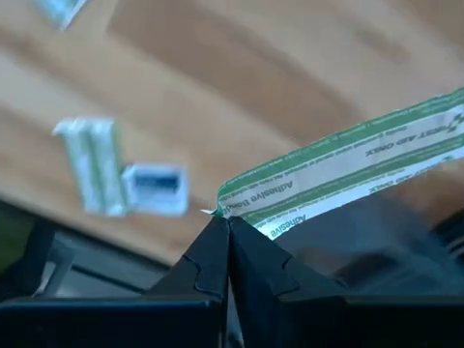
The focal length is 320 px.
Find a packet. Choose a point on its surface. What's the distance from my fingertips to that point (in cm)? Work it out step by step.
Where the fingertips would meet: at (230, 227), depth ≈ 10.9 cm
Packet: at (155, 184), depth ≈ 27.8 cm
Forward = object depth - fingertip depth = 27.8 - 10.9 = 16.9 cm
Right of the fingertips ≈ -5.0 cm
Down from the fingertips ≈ -0.9 cm
Straight-line distance = √(forward² + right² + down²) = √(16.9² + (-5.0)² + (-0.9)²) = 17.6 cm
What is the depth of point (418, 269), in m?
0.300
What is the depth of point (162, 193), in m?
0.285
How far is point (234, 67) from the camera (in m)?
0.206
